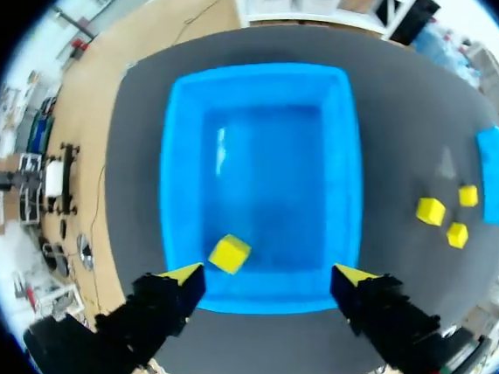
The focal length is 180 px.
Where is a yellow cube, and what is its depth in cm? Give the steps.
Position in the image: (230, 253)
Endpoints: (216, 244), (243, 262)
Size in pixels = sqrt((243 - 216)^2 + (262 - 244)^2) = 32 px
Real size: about 3.0 cm
Distance = focal length * real size / size in pixels = 180 * 3.0 / 32 = 16.9 cm
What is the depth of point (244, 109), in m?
0.206
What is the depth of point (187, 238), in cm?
17.5
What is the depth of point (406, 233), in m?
0.206
